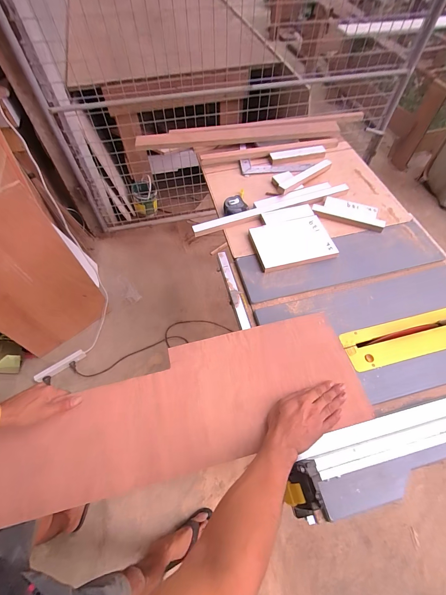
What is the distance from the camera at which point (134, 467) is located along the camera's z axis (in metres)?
0.476

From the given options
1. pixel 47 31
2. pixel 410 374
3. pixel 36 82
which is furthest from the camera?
pixel 36 82

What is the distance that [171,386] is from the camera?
1.803 feet

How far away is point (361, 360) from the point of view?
593mm

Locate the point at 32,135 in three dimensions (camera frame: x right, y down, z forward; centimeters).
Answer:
(-84.1, -70.7, 123.6)

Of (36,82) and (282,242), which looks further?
(36,82)

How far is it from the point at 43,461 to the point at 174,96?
140.8 cm

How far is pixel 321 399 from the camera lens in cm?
51.3

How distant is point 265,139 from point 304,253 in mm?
533

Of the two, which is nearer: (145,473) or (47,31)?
(145,473)

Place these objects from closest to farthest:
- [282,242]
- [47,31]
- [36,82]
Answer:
[282,242] → [47,31] → [36,82]

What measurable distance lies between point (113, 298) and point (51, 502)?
115.4 centimetres

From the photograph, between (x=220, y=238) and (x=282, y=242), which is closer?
(x=282, y=242)

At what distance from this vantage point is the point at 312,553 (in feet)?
3.345

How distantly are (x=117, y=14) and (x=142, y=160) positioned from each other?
1.815 feet

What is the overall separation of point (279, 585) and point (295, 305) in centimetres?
112.4

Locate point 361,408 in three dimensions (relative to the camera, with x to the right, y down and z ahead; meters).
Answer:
(0.278, 0.224, 0.527)

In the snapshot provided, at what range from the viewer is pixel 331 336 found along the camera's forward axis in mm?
619

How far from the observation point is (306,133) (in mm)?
1012

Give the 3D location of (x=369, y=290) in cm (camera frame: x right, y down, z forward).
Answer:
(37.7, -1.5, 69.3)

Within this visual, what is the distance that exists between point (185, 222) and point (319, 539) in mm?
1836

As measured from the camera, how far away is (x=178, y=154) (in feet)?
5.219

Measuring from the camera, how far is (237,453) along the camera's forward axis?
48.6 cm
